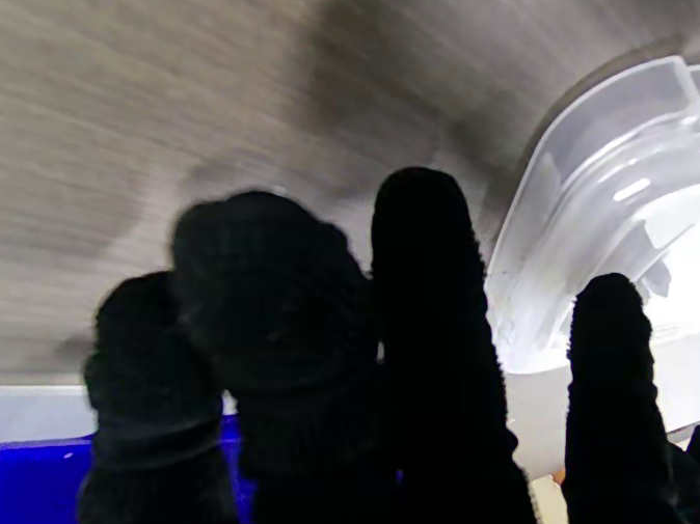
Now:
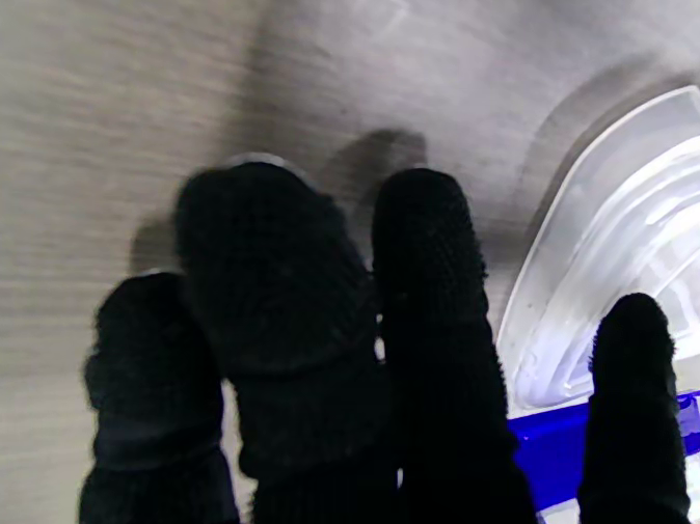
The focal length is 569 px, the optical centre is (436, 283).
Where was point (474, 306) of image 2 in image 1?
on the gripper
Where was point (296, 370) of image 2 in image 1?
on the gripper
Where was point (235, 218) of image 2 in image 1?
on the gripper
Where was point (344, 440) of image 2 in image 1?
on the gripper
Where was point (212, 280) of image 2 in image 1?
on the gripper
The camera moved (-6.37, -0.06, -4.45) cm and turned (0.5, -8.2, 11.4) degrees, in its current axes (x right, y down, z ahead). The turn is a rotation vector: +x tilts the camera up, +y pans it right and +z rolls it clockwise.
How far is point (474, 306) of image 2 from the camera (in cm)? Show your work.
In image 1: it moves with the camera, so can't triangulate
Estimated depth ≈ 8.2 cm
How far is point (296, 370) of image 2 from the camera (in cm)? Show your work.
In image 1: it moves with the camera, so can't triangulate
Estimated depth ≈ 5.3 cm
